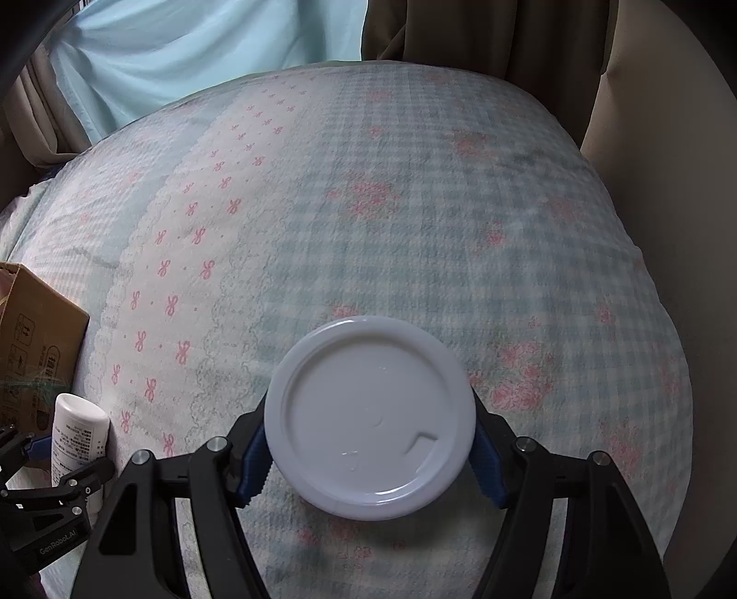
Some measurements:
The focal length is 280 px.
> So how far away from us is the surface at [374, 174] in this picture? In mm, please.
202 mm.
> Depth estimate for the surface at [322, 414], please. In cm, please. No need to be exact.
9 cm.
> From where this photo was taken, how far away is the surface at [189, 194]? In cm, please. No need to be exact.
21 cm.
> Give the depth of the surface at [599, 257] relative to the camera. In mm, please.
163 mm.
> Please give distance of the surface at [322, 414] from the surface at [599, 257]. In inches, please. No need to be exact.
9 in.
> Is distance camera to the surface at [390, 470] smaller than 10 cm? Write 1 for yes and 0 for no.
1
